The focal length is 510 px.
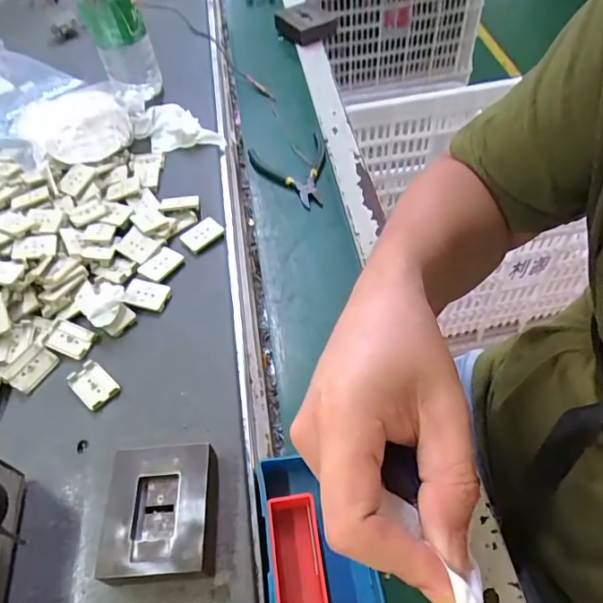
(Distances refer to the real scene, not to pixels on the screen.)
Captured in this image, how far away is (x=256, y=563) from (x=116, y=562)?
0.087 metres

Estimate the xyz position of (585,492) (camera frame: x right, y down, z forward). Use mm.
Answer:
(195, 131, 343)

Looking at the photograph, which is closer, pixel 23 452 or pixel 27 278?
pixel 23 452

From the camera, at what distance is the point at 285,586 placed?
0.318 m

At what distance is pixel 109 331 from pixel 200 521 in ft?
0.625

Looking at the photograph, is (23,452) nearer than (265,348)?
Yes

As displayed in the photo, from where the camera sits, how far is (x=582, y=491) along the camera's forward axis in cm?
34.4

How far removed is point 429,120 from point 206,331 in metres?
0.716

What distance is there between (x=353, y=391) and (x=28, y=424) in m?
0.312

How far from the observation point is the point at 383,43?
59.17 inches

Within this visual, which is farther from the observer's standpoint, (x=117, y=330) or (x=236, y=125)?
(x=236, y=125)

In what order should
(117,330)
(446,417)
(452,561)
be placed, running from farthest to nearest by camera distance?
(117,330), (446,417), (452,561)

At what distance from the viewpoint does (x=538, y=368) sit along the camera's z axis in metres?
0.395

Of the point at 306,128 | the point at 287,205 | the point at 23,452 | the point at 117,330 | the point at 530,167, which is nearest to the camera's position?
the point at 530,167

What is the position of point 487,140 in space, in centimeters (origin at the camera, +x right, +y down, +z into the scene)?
(12.8, -11.0, 35.1)

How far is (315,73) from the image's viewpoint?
30.81 inches

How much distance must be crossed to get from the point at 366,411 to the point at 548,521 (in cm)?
27.8

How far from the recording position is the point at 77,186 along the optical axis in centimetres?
52.6

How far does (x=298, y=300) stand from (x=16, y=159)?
0.348 metres

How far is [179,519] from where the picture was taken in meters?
0.316

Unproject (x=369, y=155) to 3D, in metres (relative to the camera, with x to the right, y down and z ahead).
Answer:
(0.132, -0.281, 0.992)

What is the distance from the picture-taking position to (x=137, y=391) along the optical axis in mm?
401

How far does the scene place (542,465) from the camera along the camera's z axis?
344mm
